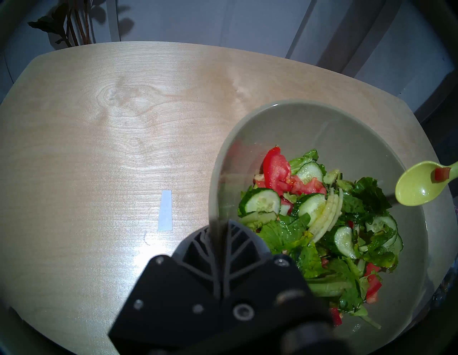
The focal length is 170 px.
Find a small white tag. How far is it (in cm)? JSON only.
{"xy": [164, 225], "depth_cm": 17.9}
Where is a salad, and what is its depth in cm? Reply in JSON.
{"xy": [333, 223], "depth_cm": 13.9}
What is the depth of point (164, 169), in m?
0.208
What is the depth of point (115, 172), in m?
0.193
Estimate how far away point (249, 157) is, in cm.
14.7
